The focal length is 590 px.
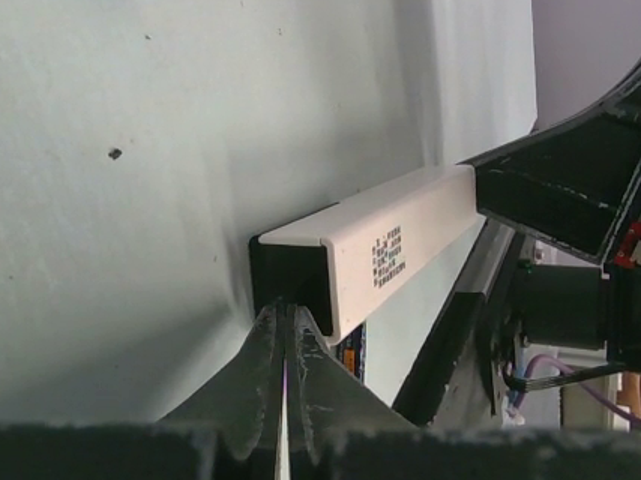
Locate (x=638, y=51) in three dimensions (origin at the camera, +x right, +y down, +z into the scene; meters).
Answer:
(0.328, -0.195, 0.613)

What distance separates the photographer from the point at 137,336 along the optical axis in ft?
0.405

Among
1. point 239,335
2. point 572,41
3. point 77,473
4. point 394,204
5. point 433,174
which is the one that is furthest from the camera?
point 572,41

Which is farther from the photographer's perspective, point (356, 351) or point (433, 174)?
point (433, 174)

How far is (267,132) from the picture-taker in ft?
0.547

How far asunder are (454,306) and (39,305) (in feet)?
0.980

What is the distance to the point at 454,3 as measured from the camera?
0.338 metres

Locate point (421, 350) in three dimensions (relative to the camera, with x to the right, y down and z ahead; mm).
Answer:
(55, 60, 325)

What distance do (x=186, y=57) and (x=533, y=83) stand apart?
1.777 ft

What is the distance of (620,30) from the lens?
2.003 ft

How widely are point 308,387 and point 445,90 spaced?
0.267 m

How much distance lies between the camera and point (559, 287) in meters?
0.444

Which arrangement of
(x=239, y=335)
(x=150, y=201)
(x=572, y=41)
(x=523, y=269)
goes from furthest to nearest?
(x=572, y=41), (x=523, y=269), (x=239, y=335), (x=150, y=201)

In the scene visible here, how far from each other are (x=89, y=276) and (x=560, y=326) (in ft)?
1.314

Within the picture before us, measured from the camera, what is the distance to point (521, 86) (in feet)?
1.774

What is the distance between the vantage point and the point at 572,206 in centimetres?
26.2

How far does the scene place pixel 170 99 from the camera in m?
0.130

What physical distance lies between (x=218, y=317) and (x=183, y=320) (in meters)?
0.013

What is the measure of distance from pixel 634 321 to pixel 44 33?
40.7cm

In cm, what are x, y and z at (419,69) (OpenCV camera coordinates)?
(4.8, -8.3, 28.7)

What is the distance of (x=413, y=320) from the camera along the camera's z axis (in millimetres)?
288

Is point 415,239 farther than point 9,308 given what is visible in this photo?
Yes

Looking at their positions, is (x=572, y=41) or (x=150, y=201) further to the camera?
(x=572, y=41)
